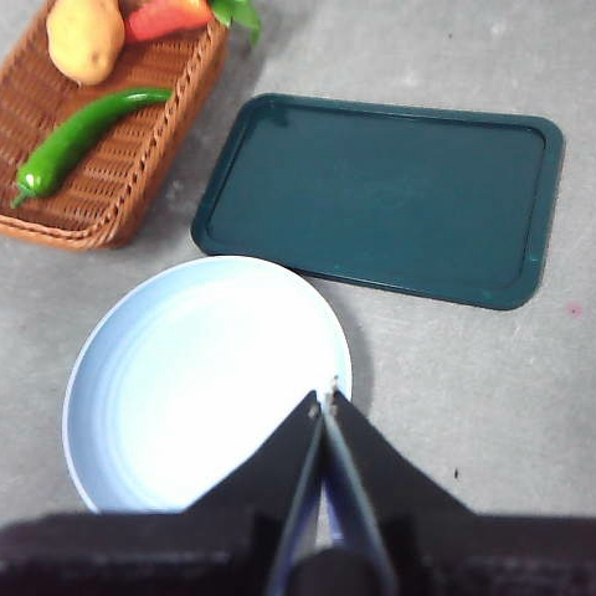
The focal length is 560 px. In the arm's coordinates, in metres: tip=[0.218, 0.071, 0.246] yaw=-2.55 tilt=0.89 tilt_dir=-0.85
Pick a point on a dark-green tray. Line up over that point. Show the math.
Dark-green tray: at (383, 200)
Going straight down, the gripper lands at: (381, 528)
Offset right in the picture ≈ 0.012 m
Offset up in the picture ≈ 0.232 m
Picture right, in the arm's axes = (cos(yaw), sin(yaw)) = (cos(-2.55), sin(-2.55)) = (-0.830, -0.558)
Picture up, in the arm's axes = (-sin(yaw), cos(yaw)) = (0.558, -0.830)
Move = offset right × picture right + offset up × picture up = 0.012 × (-0.830, -0.558) + 0.232 × (0.558, -0.830) = (0.119, -0.199) m
New position = tip + move = (0.218, 0.071) + (0.119, -0.199) = (0.337, -0.128) m
Distance to move = √(0.119² + (-0.199)²) = 0.232 m
Lined up to begin with (within 0.02 m)? 0.232 ≥ 0.02, so no
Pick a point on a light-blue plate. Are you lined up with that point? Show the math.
Light-blue plate: at (171, 411)
Going straight down, the gripper lands at: (381, 528)
Offset right in the picture ≈ -0.143 m
Offset up in the picture ≈ 0.077 m
Picture right, in the arm's axes = (cos(yaw), sin(yaw)) = (cos(-2.55), sin(-2.55)) = (-0.830, -0.558)
Picture up, in the arm's axes = (-sin(yaw), cos(yaw)) = (0.558, -0.830)
Move = offset right × picture right + offset up × picture up = -0.143 × (-0.830, -0.558) + 0.077 × (0.558, -0.830) = (0.162, 0.016) m
New position = tip + move = (0.218, 0.071) + (0.162, 0.016) = (0.380, 0.087) m
Distance to move = √(0.162² + 0.016²) = 0.163 m
Lined up (within 0.02 m)? 0.163 ≥ 0.02, so no
